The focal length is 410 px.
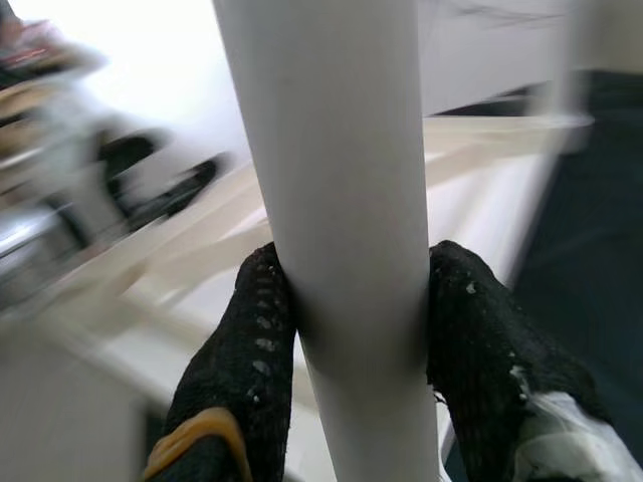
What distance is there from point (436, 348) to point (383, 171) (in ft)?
0.122

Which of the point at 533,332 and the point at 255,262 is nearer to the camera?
the point at 533,332

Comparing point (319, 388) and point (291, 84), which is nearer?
point (291, 84)

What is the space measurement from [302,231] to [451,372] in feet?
0.117

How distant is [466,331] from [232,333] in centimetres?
3.9

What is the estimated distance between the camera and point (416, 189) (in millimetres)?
71

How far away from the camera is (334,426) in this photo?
0.097 metres

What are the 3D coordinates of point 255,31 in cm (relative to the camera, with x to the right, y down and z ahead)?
(-1.0, -3.0, 5.9)

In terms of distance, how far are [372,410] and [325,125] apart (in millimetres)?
62

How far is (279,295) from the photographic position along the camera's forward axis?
7.8 cm

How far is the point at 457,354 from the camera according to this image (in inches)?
2.72

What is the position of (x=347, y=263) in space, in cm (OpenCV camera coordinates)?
(0.5, 0.5, 7.1)

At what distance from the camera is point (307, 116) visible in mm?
62

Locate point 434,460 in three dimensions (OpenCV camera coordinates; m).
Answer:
(0.030, 0.060, 0.109)

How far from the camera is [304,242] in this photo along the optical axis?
0.236 ft

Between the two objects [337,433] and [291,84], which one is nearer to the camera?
[291,84]

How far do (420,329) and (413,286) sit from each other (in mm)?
12

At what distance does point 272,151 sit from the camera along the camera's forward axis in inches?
2.64

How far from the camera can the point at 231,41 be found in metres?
0.064

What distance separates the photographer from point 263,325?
0.069 metres

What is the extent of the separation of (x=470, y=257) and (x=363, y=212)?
3.0cm
